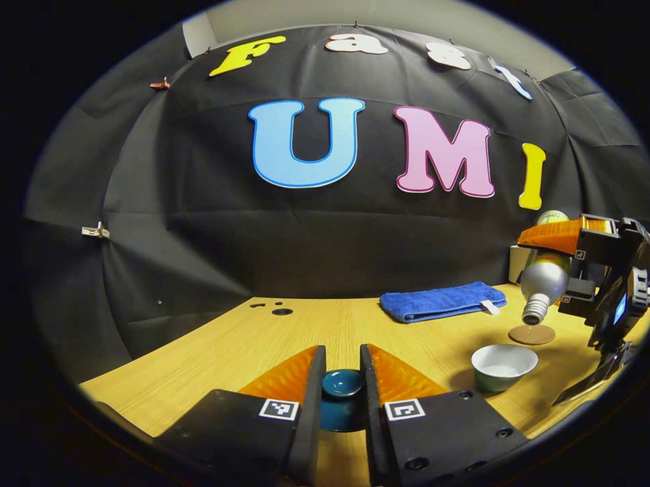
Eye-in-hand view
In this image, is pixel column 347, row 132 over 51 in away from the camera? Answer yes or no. no
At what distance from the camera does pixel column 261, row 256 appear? ~24.0 in
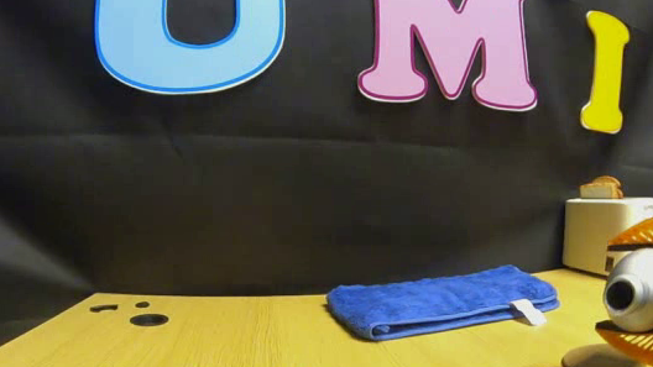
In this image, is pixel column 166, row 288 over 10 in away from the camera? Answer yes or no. yes
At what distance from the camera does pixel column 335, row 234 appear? ~25.2 in
